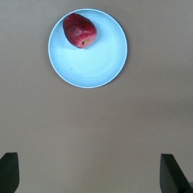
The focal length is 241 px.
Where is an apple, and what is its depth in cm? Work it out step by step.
Pixel: (80, 31)
Edge pixels: (66, 17), (91, 43)
Size in the image = sqrt((91 - 66)^2 + (43 - 17)^2) = 36 px
True size: about 8.4 cm
Distance from the camera = focal length * true size / size in the image = 241 * 8.4 / 36 = 56.2 cm
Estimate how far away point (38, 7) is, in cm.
60.8
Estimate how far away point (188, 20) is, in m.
0.612
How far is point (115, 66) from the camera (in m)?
0.621
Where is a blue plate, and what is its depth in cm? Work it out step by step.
Pixel: (93, 62)
Edge pixels: (87, 8), (87, 88)
Size in the image = 88 - 8 = 80 px
True size: about 19.9 cm
Distance from the camera = focal length * true size / size in the image = 241 * 19.9 / 80 = 59.9 cm
